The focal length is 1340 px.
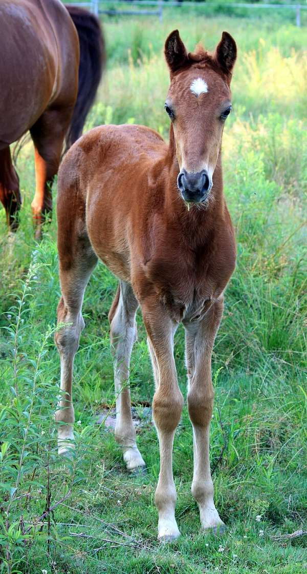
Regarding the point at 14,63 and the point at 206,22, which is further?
the point at 206,22

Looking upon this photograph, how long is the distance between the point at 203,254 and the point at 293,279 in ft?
11.0

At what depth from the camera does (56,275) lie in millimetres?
9648

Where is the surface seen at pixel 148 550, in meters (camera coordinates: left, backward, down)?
(0.02, -5.87, 1.16)

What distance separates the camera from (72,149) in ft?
25.9

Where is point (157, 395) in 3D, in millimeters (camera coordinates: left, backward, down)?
(-18, -6137, 496)

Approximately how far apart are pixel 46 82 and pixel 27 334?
3175 mm

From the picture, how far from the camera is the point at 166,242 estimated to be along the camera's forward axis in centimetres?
591

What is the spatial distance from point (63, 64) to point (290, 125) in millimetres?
2597

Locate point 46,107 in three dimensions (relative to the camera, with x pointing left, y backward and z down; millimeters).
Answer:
(979, -12281, -1641)

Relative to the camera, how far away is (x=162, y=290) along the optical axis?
595 centimetres

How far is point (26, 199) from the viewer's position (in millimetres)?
12937

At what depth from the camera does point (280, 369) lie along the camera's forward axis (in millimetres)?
8336

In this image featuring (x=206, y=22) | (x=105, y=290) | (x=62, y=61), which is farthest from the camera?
(x=206, y=22)

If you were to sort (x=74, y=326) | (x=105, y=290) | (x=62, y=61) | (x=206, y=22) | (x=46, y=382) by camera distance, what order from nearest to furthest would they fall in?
(x=46, y=382)
(x=74, y=326)
(x=105, y=290)
(x=62, y=61)
(x=206, y=22)

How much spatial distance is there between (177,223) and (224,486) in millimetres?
1436

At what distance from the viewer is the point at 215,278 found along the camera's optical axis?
237 inches

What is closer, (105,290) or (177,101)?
(177,101)

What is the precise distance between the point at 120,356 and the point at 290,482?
164 cm

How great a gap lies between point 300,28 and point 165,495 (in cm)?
2689

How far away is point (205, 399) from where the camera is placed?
20.6 feet

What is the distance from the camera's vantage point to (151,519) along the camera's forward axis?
6.30m
